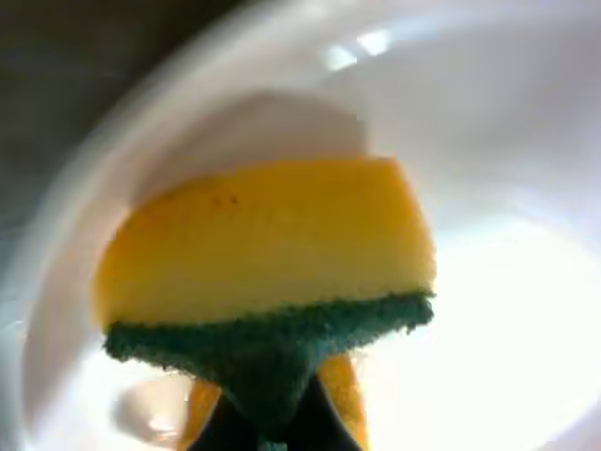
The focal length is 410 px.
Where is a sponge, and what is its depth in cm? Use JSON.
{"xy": [267, 267], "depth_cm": 6.9}
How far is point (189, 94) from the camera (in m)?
0.068
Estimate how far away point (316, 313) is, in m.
0.069
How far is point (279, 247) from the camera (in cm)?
6.9
